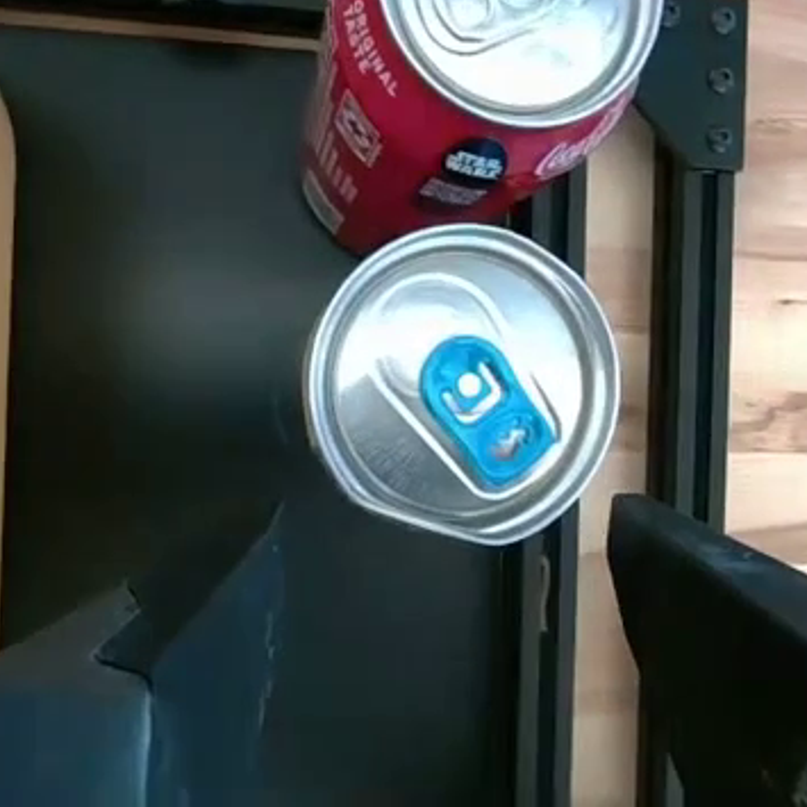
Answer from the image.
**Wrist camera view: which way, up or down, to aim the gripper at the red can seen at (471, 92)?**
up

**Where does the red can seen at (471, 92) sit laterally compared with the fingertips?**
right by 6 millimeters

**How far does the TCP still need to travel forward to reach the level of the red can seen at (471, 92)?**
45 millimeters

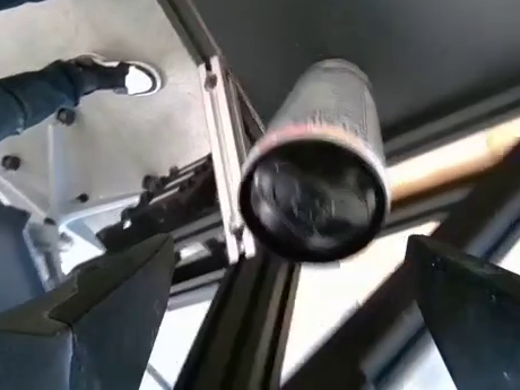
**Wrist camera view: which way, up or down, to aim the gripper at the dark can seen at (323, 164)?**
up

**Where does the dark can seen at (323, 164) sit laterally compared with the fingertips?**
right by 14 millimeters

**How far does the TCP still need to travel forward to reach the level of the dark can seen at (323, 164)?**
29 millimeters

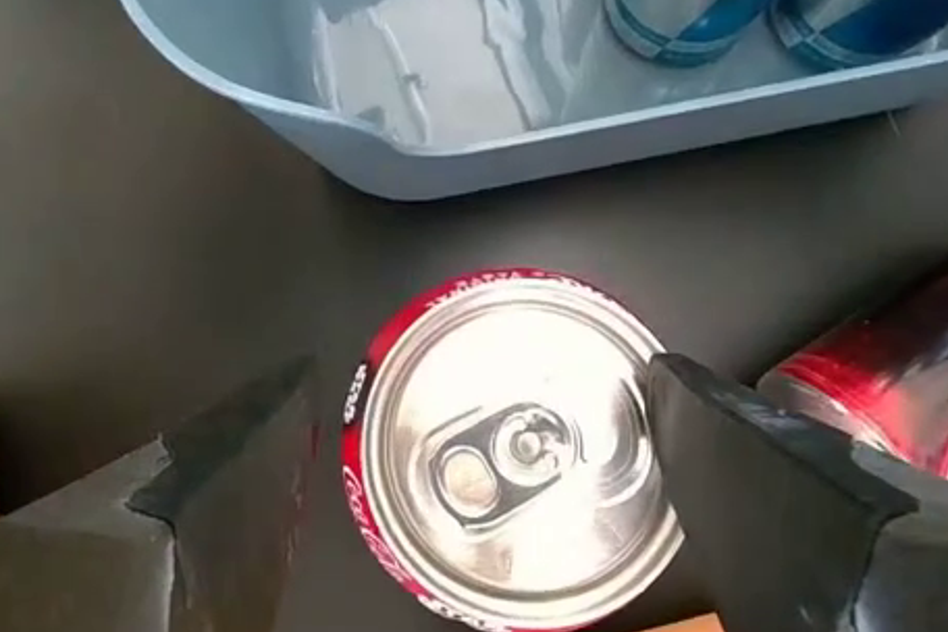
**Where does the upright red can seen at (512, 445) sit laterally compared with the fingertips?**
right by 5 millimeters

